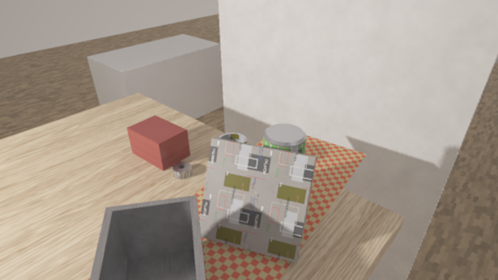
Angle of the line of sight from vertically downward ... 59 degrees
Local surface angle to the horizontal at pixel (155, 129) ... 0 degrees
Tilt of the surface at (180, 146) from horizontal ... 90 degrees
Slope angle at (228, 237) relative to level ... 62 degrees
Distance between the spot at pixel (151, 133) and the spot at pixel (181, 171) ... 9 centimetres
